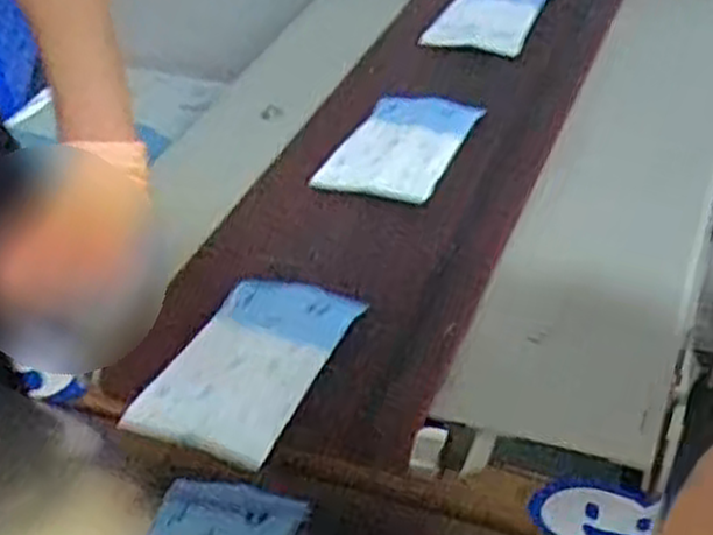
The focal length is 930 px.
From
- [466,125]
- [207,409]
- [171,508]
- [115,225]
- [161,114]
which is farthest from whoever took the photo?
[161,114]

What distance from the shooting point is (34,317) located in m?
0.642

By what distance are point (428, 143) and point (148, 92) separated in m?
0.665

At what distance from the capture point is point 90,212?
2.082 feet

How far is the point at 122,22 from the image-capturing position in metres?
1.586

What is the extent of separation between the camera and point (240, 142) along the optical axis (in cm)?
126.6

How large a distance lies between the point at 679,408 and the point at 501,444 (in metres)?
0.118

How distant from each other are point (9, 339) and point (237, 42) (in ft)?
3.426

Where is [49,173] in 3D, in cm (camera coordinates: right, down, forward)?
(-21.1, -6.4, 66.5)

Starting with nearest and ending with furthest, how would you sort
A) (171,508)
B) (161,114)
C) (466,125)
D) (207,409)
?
(207,409) < (171,508) < (466,125) < (161,114)

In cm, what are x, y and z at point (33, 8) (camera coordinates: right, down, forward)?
(-21.2, -17.0, 64.0)

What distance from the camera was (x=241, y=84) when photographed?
4.067ft

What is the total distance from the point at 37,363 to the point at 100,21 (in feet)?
0.765

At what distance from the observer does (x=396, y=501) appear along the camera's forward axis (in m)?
0.577

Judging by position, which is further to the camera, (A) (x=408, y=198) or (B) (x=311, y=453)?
(A) (x=408, y=198)

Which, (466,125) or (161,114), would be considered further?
(161,114)

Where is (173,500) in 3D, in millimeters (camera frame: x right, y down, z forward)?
(-111, 142, 571)

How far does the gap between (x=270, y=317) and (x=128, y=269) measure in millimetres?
117

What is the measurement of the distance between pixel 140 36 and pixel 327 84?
1.653ft

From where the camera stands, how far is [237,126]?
4.145 ft

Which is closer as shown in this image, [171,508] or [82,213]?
[171,508]

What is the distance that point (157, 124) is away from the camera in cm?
128.3

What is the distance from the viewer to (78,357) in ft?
2.101
